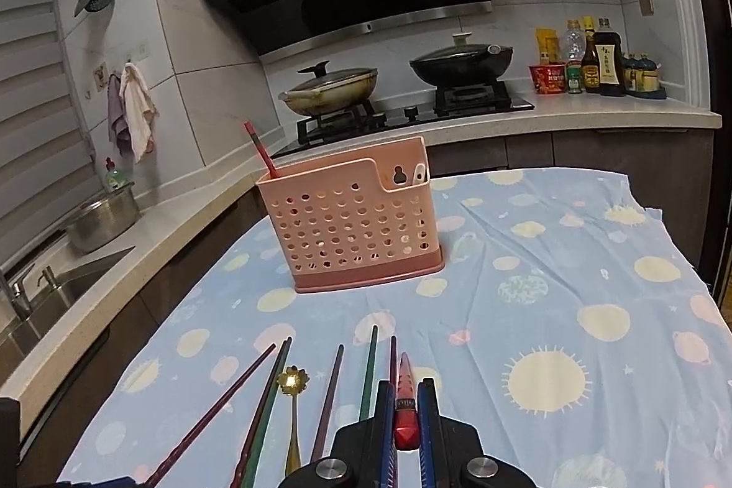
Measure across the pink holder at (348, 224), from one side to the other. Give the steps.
Physical size ≈ 16.0 cm
Edge pixels: (338, 152), (365, 284)
Size in the image = √((365 − 338)² + (284 − 152)²) = 135 px
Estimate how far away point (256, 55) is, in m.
1.225
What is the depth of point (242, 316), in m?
0.446
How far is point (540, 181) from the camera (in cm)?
59.6
